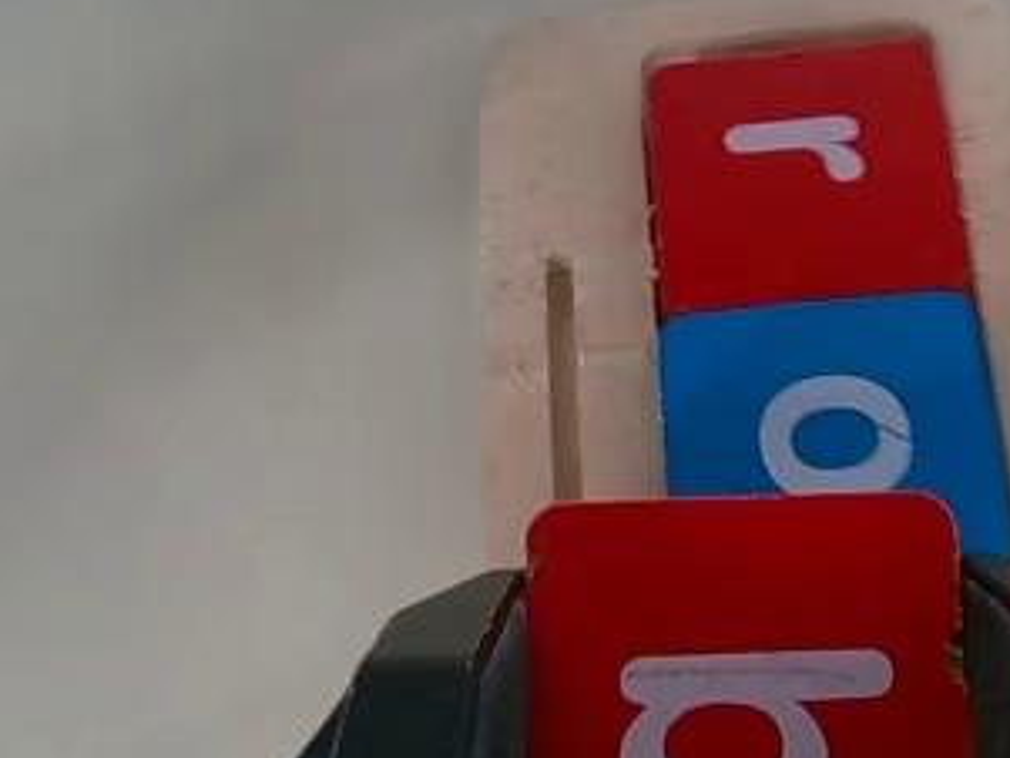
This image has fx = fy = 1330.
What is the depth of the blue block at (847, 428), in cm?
12.8
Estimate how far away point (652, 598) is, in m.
0.098
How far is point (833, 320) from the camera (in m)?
0.134
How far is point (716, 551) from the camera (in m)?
0.098
